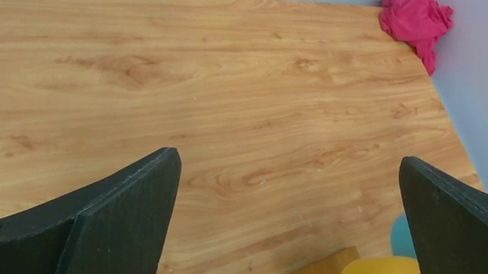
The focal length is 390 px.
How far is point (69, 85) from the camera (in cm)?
50.3
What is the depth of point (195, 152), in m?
0.549
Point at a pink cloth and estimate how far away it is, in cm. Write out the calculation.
Position in the image: (416, 21)
Edge pixels: (380, 15), (438, 38)
Span in pixels = √((438 − 380)² + (38 − 15)²) = 62 px
Real span ≈ 15.1 cm
Distance = focal length × real span ÷ span in pixels = 390 × 15.1 ÷ 62 = 95.0 cm
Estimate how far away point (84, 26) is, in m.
0.549
